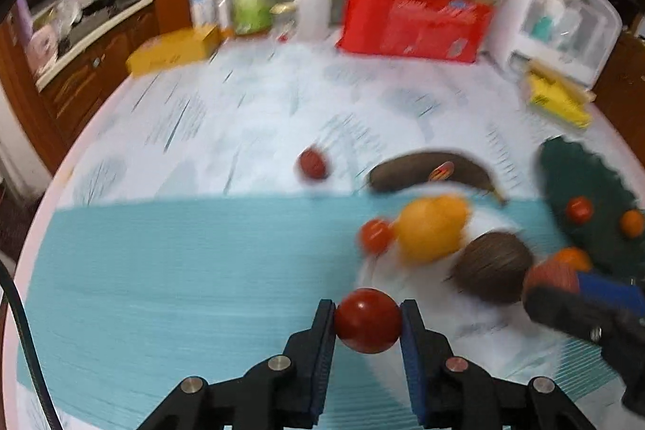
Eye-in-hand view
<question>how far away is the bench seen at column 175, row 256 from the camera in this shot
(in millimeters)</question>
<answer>approximately 212 millimeters</answer>
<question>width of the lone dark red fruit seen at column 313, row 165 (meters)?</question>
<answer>approximately 0.027 meters</answer>
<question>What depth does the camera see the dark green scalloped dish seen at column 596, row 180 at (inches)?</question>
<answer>approximately 13.4 inches</answer>
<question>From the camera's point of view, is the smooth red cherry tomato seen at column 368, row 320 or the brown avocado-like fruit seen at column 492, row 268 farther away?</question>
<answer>the brown avocado-like fruit</answer>
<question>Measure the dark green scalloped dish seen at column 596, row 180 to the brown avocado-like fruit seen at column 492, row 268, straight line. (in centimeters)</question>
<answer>approximately 32.9 centimeters</answer>
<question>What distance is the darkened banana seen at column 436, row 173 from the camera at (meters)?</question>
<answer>approximately 0.268 meters</answer>
